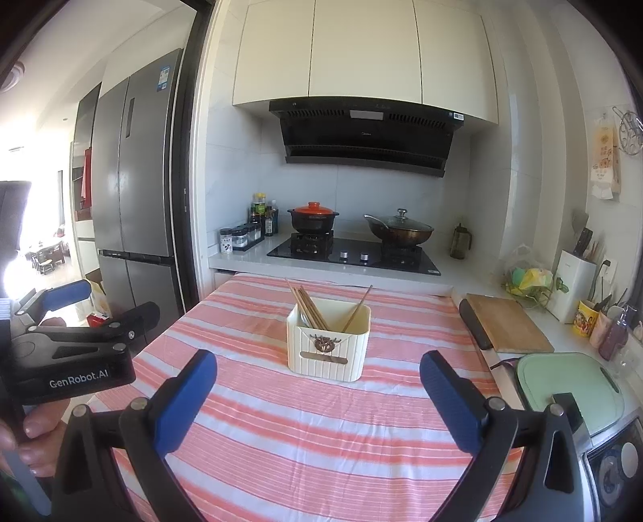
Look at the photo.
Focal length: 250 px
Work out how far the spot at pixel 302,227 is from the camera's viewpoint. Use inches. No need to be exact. 45 inches
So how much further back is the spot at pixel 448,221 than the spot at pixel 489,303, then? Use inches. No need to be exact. 24 inches
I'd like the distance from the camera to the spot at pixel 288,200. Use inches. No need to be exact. 57 inches
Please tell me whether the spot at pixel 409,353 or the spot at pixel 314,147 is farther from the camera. The spot at pixel 314,147
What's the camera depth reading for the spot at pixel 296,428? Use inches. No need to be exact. 15 inches
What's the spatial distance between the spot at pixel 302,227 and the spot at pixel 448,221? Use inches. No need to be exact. 34 inches
